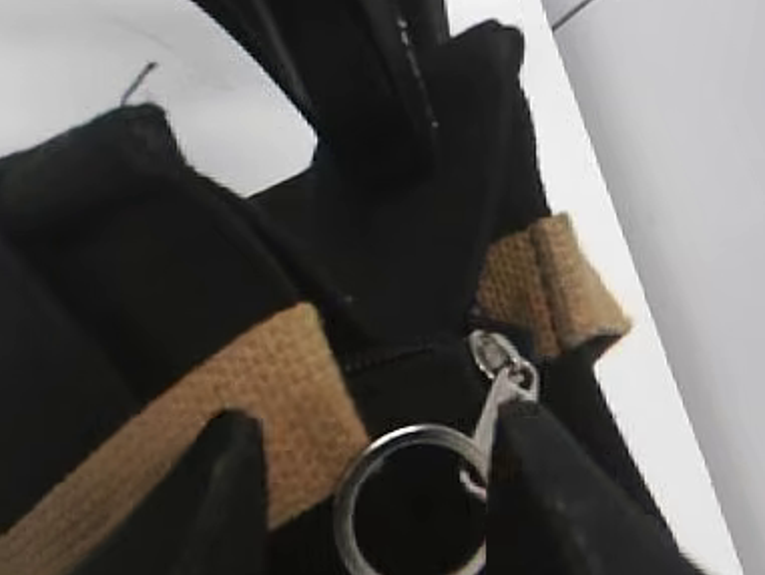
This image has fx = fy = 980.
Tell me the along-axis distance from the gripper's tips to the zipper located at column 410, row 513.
0.016 metres
